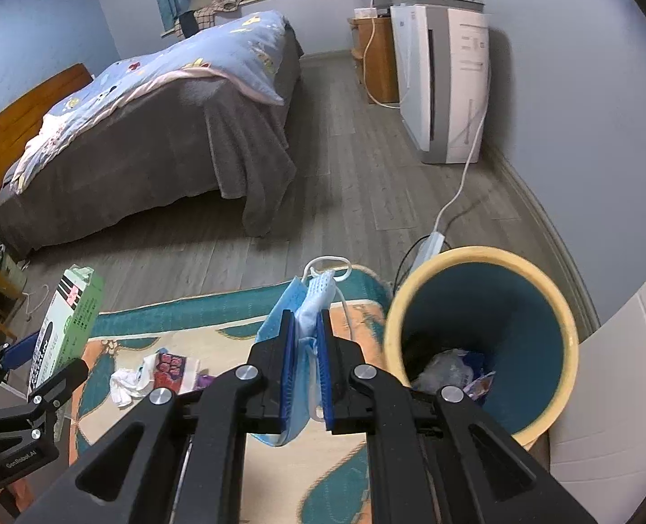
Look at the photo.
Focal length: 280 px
<question>At what distance from the camera does the surface at column 277, row 155 appear? Answer in cm.</question>
<answer>Looks like 76.7cm.</answer>
<question>Between the blue face mask located at column 305, row 314 and the surface at column 312, row 15, how far is it? Answer in cm.</question>
<answer>The distance is about 314.1cm.</answer>
<question>which one is more distant the blue face mask located at column 305, row 314 or the surface at column 223, row 173</question>
<answer>The surface at column 223, row 173 is further away.</answer>
<question>depth check: the surface at column 227, row 25 beyond the surface at column 226, row 340?</question>
<answer>yes</answer>
<question>Tell me if the surface at column 312, row 15 is nearer to the camera than 100cm.</question>
<answer>no</answer>
